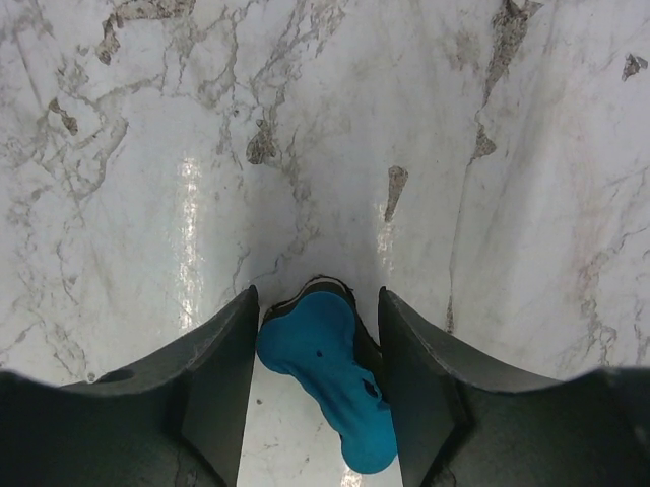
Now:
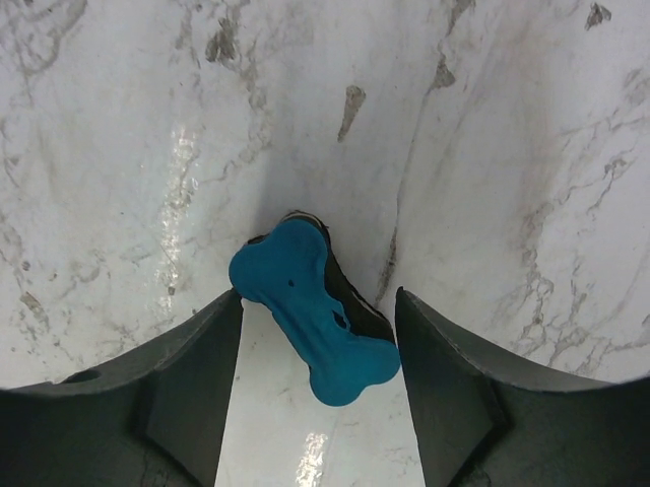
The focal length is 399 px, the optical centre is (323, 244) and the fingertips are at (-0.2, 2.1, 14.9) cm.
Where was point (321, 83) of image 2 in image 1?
[363, 168]
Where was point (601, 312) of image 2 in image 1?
out of view
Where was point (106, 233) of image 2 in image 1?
[165, 337]
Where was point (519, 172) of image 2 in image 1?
[569, 227]
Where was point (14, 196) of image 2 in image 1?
[75, 313]
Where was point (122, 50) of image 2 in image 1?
[165, 163]
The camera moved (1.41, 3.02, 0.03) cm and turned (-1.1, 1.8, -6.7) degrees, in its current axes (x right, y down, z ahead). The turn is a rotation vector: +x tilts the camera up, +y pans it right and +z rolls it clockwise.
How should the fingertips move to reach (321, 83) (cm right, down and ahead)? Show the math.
Same point in image 1: (363, 168)
Lens distortion: small
With the camera's turn undone = (363, 168) rotated by (1.1, -1.8, 6.7) degrees = (360, 165)
Shift in y = 165 − 83 = 82 px
Pixels from centre = 165 − 244 = -79 px
Depth = (focal length × move down − pixels from centre × move ahead) ÷ shift = (399 × 3.02 − (-79) × 0.03) ÷ 82 = (1204.98 − (-2.37)) ÷ 82 = 1207.35 ÷ 82 = 14.7 cm
Right of the camera = (x − centre x) × depth ÷ focal length = (321 − 323) × 14.7 ÷ 399 = -0.1 cm
Down from the camera = (y − centre y) × depth ÷ focal length = (83 − 244) × 14.7 ÷ 399 = -5.9 cm
From the fingertips = (right, down, depth) − fingertips = (-0.1, -5.9, 14.7) − (-0.2, 2.1, 14.9) = (0.1, -8.0, -0.2) cm
Between the fingers? no
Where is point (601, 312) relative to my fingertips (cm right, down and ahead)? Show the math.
Same point in image 1: out of view, so can't triangulate
Estimated depth ≈ 17.4 cm
Right of the camera ≈ 12.3 cm
Down from the camera ≈ 3.0 cm
From the fingertips = (right, down, depth) − fingertips = (12.3, 3.0, 17.4) − (-0.2, 2.1, 14.9) = (12.5, 0.9, 2.5) cm
Between the fingers? no
